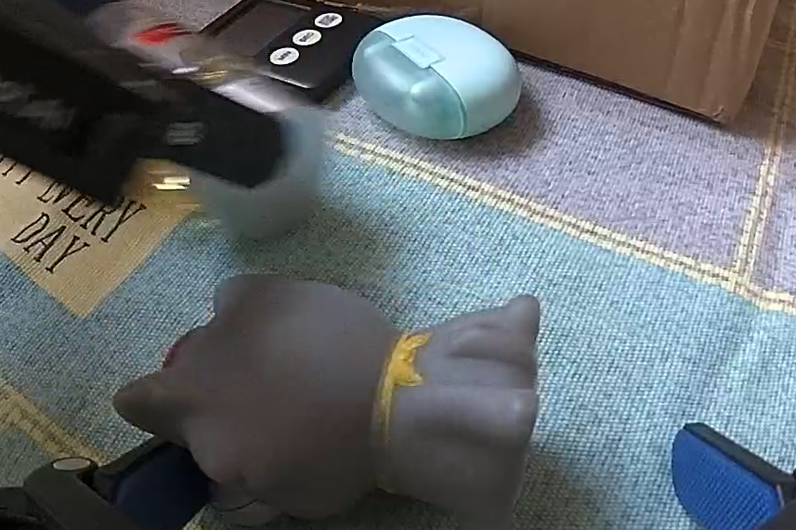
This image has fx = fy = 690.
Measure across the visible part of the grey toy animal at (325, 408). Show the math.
True span: about 4.0 cm
Edges: (317, 517), (334, 287)
Span in pixels = sqrt((334 - 317)^2 + (517 - 287)^2) = 231 px
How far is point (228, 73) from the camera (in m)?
0.17
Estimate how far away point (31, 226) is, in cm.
19.4
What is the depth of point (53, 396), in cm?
15.7
